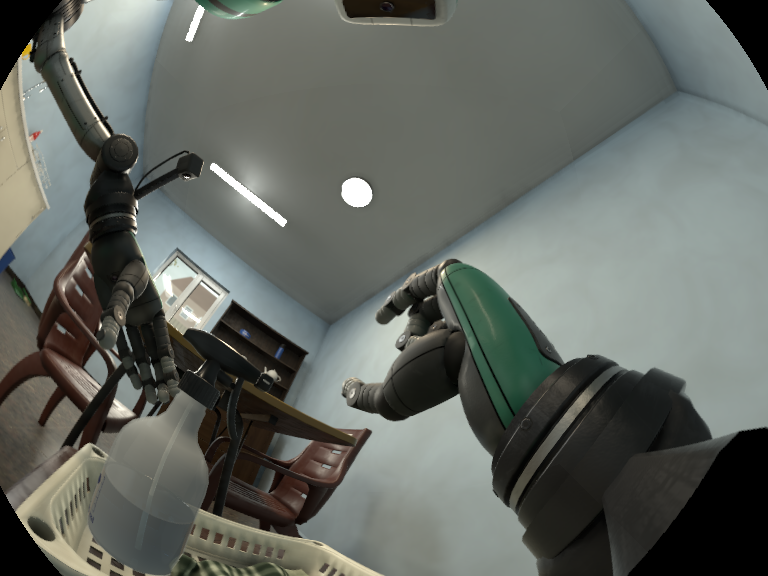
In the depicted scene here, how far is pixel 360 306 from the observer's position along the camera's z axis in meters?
3.298

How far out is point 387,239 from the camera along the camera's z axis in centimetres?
248.8

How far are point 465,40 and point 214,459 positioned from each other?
13.208 ft

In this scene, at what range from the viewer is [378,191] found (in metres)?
2.143

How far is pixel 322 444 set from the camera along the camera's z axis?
1.162m

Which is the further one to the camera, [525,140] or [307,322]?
[307,322]

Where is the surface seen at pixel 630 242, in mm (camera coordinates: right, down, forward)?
(1114, -206, 788)

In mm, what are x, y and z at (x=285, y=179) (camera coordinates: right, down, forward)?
(-962, -1059, 2267)

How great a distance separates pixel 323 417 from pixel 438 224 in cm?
202.9

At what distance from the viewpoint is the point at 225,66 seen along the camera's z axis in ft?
4.756

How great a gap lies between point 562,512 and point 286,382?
11.485 feet

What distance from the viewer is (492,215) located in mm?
2000

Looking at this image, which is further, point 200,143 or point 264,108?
point 200,143

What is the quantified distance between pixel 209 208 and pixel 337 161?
2.066 m

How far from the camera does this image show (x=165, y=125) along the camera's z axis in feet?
6.429

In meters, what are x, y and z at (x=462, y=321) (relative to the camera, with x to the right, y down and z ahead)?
(0.031, 0.013, 0.099)

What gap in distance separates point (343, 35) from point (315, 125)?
0.802 metres

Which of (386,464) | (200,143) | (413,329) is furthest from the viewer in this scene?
(200,143)

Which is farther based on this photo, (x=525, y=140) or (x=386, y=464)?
(x=525, y=140)

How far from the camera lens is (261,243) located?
118.50 inches

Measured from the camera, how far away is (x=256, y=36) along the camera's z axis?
48.88 inches

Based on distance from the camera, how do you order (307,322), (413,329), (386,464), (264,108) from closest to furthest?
(413,329), (386,464), (264,108), (307,322)

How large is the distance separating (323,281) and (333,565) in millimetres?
3131
